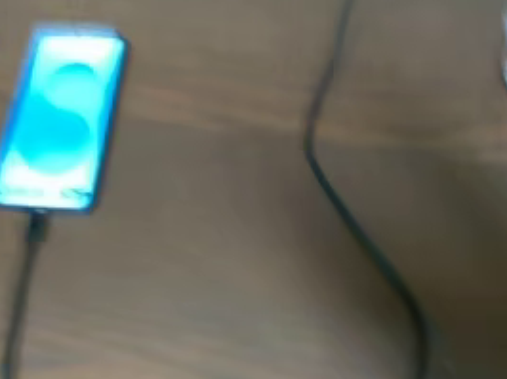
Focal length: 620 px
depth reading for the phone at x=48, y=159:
44.7 cm.
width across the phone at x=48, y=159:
8.1 cm.
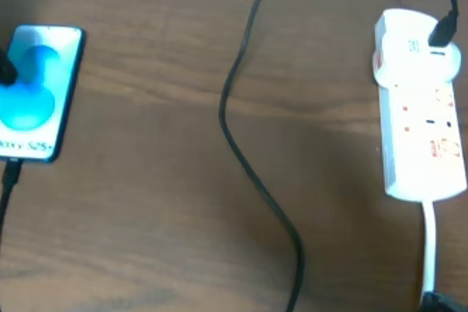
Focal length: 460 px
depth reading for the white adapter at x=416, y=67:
40.7 cm.
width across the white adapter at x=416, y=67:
6.7 cm.
